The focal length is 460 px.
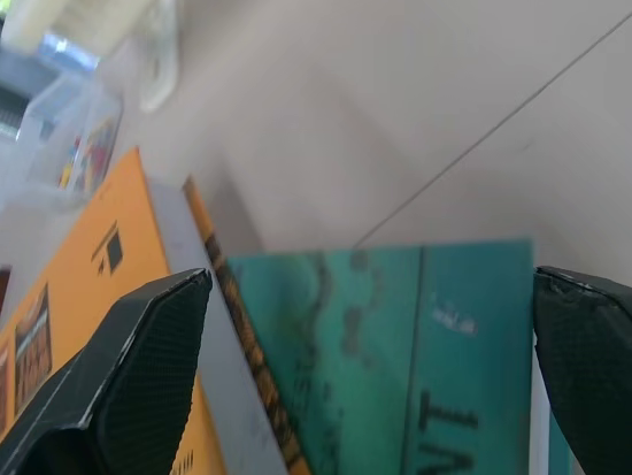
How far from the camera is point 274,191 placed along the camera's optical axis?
8.57 inches

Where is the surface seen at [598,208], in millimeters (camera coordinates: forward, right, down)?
(121, 77, -8)

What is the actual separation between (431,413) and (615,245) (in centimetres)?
6.6

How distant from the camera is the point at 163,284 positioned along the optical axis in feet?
0.28

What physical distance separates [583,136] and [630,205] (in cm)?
2.6

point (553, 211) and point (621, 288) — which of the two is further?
point (553, 211)

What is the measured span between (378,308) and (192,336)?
0.162 feet

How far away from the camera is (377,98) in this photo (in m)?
0.19

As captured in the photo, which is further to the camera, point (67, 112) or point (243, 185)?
point (67, 112)

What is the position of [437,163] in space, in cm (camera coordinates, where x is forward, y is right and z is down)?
(16.2, 4.4, -2.6)

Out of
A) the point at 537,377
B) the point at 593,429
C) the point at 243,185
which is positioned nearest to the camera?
the point at 593,429

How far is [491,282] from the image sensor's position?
0.10 metres

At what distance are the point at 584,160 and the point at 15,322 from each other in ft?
0.85

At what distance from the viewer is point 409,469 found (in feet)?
0.32

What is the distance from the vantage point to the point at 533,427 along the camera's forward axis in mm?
89

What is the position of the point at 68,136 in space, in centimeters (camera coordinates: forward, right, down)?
(43.7, -23.9, -9.8)

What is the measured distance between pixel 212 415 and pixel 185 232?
80 mm

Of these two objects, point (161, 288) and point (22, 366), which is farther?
point (22, 366)

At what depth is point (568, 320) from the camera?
81mm

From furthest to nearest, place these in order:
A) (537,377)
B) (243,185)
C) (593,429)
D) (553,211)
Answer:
(243,185), (553,211), (537,377), (593,429)

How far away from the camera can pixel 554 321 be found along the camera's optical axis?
0.09 meters

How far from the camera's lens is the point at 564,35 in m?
0.14

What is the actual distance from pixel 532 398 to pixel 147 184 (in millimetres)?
153
